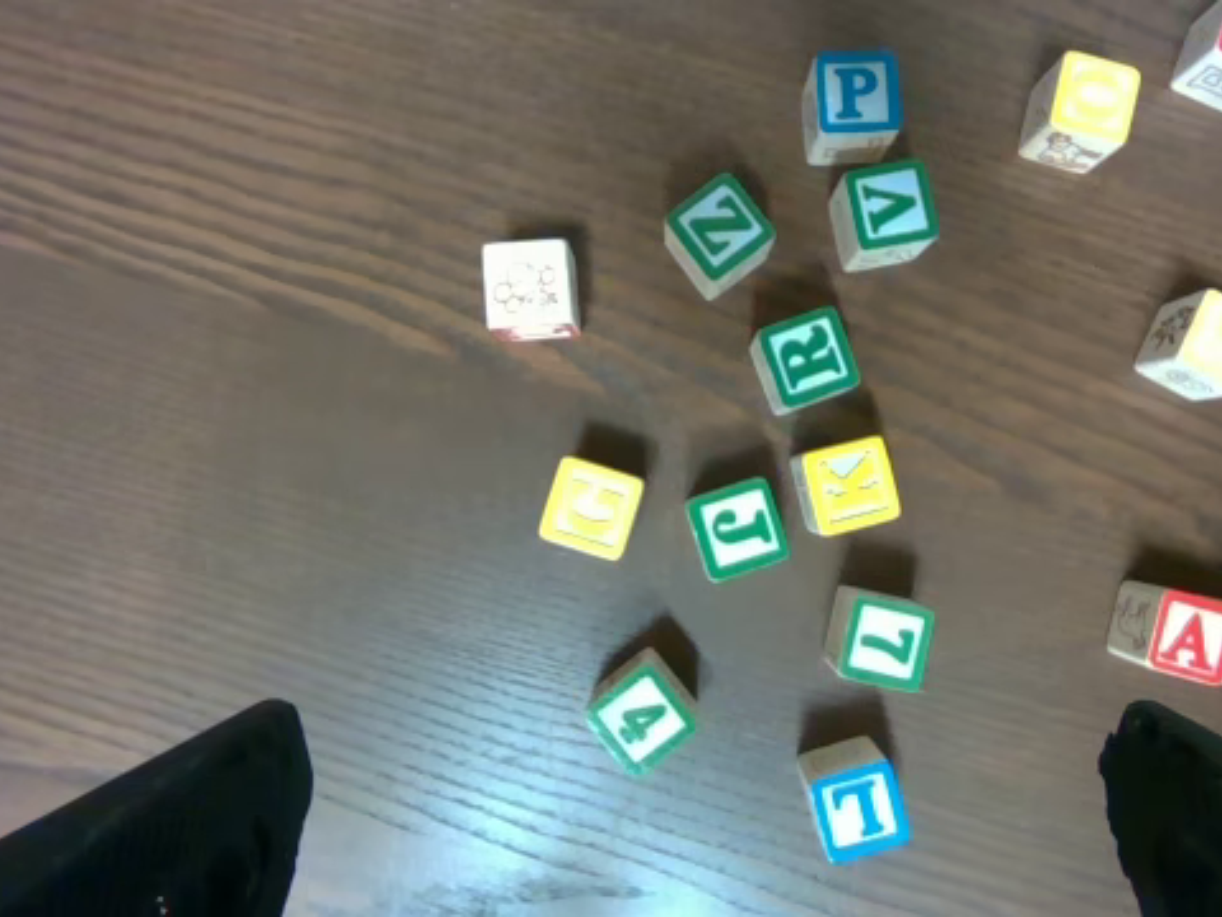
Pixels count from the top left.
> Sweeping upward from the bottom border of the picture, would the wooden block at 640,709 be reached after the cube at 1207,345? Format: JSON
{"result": "no"}
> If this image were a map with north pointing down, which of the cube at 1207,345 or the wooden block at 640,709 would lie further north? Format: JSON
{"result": "the wooden block"}
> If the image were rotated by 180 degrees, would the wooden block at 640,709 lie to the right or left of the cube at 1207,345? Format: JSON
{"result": "right"}
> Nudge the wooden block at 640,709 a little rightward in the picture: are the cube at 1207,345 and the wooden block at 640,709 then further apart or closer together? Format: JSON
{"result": "closer together"}
